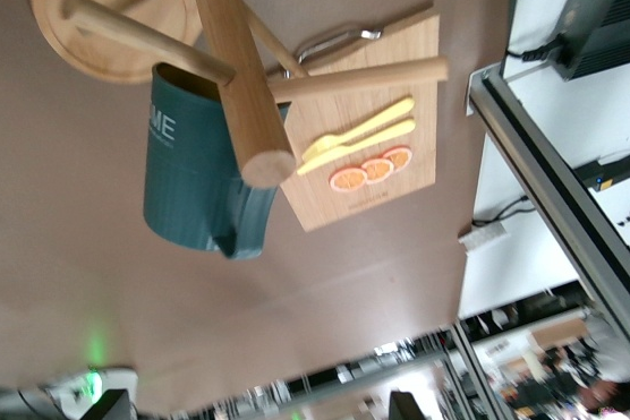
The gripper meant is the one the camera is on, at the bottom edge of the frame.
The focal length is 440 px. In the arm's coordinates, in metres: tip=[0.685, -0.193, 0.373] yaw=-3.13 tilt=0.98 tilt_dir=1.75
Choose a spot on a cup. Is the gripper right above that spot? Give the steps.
Cup: at (187, 178)
Spot straight below the gripper: (199, 155)
Offset right in the picture ≈ -0.009 m
Offset up in the picture ≈ -0.012 m
Picture right, in the arm's axes = (cos(yaw), sin(yaw)) = (cos(-3.13), sin(-3.13)) = (-1.000, -0.012)
Picture up, in the arm's axes = (-sin(yaw), cos(yaw)) = (0.012, -1.000)
Move = offset right · picture right + offset up · picture up = -0.009 · (-1.000, -0.012) + (-0.012) · (0.012, -1.000) = (0.009, 0.012) m
Target = tip + move = (0.685, -0.193) + (0.009, 0.012) = (0.694, -0.181) m
Length of the move = √(0.009² + 0.012²) = 0.015 m
Lined up (within 0.02 m)? 0.015 < 0.02, so yes
